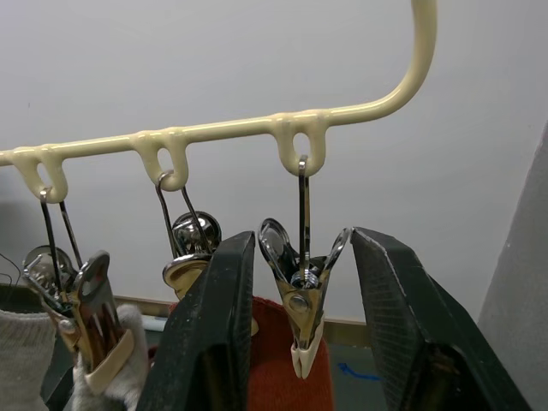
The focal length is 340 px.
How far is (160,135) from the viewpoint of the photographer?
14.0 cm

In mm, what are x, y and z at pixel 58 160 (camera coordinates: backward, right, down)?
(-154, -100, -20)

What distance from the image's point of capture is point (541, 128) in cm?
68.5

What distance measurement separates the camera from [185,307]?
0.068 meters

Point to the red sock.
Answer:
(286, 390)

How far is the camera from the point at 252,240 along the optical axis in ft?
0.309

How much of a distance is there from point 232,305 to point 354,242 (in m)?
0.049

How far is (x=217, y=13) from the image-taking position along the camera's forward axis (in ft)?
2.264

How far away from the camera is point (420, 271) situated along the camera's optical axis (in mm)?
73

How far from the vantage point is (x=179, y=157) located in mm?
143

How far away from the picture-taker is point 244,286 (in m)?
0.076

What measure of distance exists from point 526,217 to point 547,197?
0.071m

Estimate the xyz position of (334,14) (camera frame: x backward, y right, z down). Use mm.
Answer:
(-656, 119, -373)

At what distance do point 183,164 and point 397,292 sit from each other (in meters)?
0.105
